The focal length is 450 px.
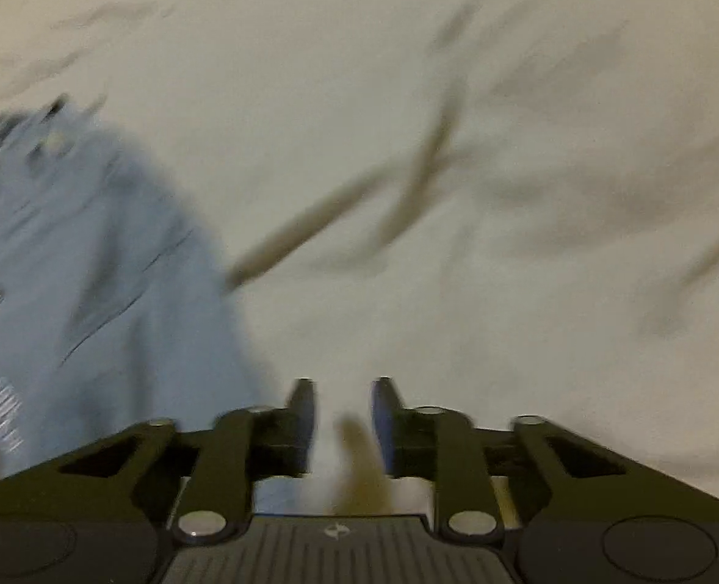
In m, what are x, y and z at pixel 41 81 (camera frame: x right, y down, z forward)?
(-0.306, -0.205, 0.319)

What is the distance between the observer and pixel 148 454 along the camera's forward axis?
0.229 ft

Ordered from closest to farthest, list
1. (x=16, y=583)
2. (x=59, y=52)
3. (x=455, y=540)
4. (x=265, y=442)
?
(x=16, y=583)
(x=455, y=540)
(x=265, y=442)
(x=59, y=52)

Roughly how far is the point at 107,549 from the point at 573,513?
65 mm

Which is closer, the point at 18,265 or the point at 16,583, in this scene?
the point at 16,583

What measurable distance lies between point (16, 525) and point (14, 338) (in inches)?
10.08

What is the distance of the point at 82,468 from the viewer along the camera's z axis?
6.5cm

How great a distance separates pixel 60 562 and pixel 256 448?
0.157ft

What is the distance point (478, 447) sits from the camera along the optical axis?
79mm

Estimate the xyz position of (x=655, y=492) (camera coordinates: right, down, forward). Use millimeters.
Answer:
(48, 32, 55)

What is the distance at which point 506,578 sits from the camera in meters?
0.045

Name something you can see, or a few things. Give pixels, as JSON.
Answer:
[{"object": "wrinkled white sheet", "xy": [525, 116]}]

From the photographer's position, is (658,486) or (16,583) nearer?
(16,583)

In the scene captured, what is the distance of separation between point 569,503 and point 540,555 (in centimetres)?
1.3

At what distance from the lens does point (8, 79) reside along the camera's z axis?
346mm

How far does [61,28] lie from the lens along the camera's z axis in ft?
1.101

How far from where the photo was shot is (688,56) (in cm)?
14.6

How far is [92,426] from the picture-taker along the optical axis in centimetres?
19.2
